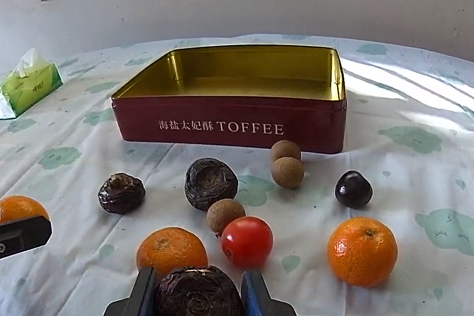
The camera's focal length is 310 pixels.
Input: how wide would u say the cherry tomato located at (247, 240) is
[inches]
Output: Something like 1.2 inches.
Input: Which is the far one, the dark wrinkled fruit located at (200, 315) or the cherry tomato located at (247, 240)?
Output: The cherry tomato lies farther out.
